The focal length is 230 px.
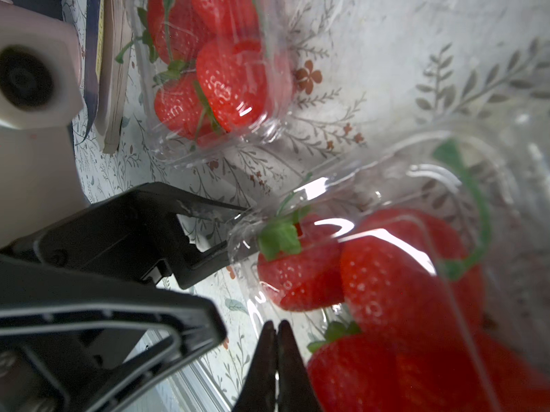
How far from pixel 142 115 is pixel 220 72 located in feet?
0.616

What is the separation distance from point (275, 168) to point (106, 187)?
0.349 meters

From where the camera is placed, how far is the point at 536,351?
6.9cm

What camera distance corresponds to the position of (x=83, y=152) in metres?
0.432

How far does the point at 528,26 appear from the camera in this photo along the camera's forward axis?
0.062 m

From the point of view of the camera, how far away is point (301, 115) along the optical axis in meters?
0.114

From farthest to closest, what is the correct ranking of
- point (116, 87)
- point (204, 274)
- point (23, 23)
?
point (23, 23) → point (116, 87) → point (204, 274)

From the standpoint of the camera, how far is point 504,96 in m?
0.067

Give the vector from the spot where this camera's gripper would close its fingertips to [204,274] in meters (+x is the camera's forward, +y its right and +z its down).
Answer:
(0.048, -0.046, -0.010)

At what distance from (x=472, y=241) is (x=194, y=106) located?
0.131 meters

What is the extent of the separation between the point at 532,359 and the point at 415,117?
0.080 m

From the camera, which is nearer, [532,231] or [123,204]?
[532,231]

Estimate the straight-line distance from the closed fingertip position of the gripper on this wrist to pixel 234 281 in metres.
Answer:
0.080

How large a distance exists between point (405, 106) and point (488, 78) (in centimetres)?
2.3

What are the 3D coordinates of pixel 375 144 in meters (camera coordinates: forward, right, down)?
(0.092, 0.041, -0.023)

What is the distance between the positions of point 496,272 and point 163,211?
14.7cm

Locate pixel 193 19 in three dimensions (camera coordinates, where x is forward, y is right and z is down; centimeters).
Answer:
(11.2, -3.9, -8.5)

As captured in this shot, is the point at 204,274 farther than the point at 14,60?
Yes

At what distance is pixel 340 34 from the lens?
96 millimetres

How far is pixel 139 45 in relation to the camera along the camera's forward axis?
0.133 metres

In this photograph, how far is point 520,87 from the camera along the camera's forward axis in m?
0.064

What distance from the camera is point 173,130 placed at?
0.133 metres

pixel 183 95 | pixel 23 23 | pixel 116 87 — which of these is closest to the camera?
pixel 183 95

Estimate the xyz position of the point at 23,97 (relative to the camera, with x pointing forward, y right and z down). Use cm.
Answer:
(8.4, -9.0, -3.6)

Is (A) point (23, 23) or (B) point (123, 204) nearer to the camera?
(B) point (123, 204)

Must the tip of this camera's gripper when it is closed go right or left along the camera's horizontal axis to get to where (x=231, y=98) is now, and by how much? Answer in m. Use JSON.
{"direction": "left", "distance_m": 0.020}

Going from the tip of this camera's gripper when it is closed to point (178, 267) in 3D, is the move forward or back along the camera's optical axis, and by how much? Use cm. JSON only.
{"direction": "forward", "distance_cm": 4.5}
